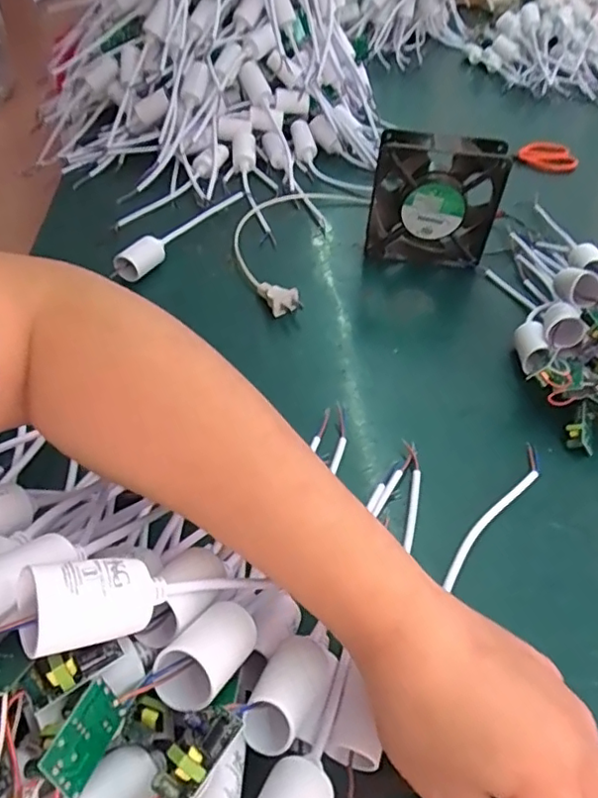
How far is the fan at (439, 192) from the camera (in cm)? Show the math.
Edge pixels: (372, 191), (500, 205)
True size: about 12.6 cm
Size in pixels = sqrt((500 - 372)^2 + (205 - 191)^2) = 129 px
Focal length: about 580 px
Distance = focal length * true size / size in pixels = 580 * 12.6 / 129 = 56.7 cm
